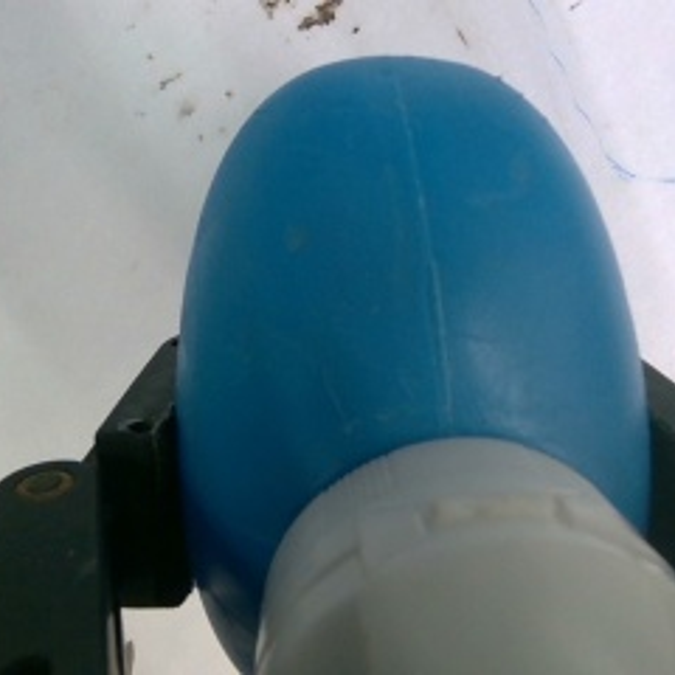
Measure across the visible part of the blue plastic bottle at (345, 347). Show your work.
True size ≈ 5.9 cm
Edges: (179, 403), (612, 259)
Size in pixels = √((612 - 179)² + (403 - 259)²) = 456 px
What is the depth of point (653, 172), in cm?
21.9
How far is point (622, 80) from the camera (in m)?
0.210
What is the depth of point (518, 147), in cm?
7.8
